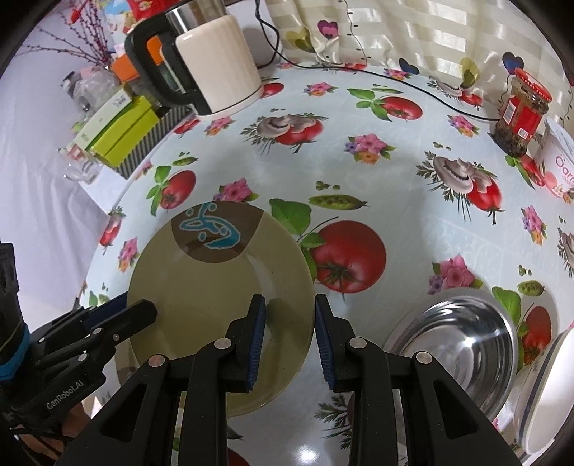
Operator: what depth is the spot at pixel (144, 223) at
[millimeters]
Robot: About 275mm
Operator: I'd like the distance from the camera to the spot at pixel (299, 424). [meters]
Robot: About 0.138m
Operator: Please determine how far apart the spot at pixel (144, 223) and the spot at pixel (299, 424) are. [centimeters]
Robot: About 31.5cm
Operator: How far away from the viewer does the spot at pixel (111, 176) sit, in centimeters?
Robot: About 39.1cm
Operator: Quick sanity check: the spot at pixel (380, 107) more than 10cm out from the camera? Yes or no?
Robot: Yes
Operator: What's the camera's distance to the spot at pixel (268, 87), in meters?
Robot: About 0.346m
